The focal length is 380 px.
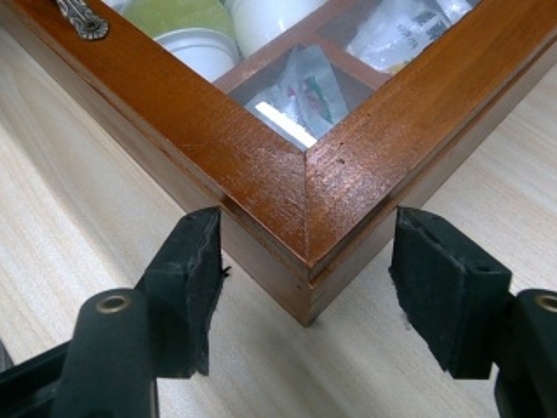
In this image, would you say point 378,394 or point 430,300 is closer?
point 430,300

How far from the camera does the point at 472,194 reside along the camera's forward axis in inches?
6.27

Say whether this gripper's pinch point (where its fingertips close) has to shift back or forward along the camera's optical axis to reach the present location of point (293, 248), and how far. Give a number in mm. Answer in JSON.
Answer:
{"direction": "back", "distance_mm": 28}

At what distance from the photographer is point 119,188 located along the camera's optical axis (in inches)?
6.54

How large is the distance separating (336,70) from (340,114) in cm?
1.9

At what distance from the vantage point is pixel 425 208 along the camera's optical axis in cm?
15.7

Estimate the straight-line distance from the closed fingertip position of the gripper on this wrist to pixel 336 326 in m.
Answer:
0.04

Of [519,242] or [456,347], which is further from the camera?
[519,242]

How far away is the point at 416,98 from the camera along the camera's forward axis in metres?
0.10

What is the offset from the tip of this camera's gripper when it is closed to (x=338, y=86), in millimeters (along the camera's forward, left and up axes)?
(7, -11, 45)

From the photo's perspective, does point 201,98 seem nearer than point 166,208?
Yes

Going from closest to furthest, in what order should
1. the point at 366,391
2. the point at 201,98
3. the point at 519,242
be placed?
the point at 201,98
the point at 366,391
the point at 519,242

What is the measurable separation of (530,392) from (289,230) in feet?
0.17

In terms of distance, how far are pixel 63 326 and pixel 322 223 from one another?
0.367 ft

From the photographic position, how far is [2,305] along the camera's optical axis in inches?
5.64

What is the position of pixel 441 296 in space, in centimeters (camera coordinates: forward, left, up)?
(7.5, -3.2, -1.7)

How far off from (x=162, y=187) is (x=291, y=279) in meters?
0.10

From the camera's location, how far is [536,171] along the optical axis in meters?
0.16

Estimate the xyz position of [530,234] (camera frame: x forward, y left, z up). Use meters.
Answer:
(0.150, -0.100, -0.010)

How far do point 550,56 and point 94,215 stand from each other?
0.644 feet

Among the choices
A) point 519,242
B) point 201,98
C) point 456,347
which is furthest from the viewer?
point 519,242

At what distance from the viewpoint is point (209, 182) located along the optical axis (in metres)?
0.09

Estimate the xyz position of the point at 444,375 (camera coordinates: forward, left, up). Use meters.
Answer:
(0.128, -0.056, -0.056)

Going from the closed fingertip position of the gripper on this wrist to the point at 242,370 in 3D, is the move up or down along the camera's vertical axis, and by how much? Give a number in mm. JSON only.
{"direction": "down", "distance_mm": 49}

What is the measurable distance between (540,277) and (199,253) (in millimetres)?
134

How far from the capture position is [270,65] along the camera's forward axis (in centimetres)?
12.6

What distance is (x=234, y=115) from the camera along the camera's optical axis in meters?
0.10
